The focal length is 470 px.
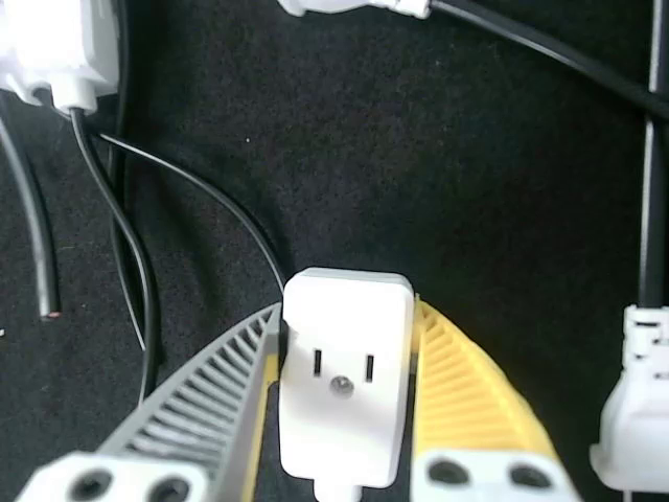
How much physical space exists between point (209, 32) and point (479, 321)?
0.109 m

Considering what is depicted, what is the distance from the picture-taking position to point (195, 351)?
144mm

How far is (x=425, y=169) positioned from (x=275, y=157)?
4.2cm

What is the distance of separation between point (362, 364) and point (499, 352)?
0.036 meters

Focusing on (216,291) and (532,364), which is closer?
(532,364)

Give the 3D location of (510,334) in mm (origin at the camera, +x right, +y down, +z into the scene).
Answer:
(46, 22, 118)

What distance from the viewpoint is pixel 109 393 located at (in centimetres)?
15.3

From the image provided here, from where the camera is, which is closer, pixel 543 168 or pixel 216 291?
pixel 543 168

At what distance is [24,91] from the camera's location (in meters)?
0.135

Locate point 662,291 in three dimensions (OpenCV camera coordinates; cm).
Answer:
(7.7, 1.1, 10.8)

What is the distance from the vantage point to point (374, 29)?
124 millimetres

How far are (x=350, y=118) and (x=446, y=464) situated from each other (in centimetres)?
8.6

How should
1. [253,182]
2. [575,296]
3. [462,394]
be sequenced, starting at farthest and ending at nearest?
[253,182], [575,296], [462,394]

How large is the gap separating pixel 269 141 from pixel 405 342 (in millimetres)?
66

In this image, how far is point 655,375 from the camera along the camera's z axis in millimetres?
106

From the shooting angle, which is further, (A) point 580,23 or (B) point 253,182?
(B) point 253,182

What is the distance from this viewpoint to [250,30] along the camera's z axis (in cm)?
13.4

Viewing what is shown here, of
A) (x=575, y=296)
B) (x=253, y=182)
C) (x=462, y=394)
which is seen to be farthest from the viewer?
(x=253, y=182)

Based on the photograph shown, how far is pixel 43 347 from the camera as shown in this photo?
6.31 inches

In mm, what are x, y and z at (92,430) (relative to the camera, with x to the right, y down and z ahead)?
(-75, 61, 156)

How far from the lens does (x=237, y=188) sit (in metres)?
0.137

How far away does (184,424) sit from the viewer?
0.279 ft

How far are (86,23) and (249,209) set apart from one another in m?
0.065
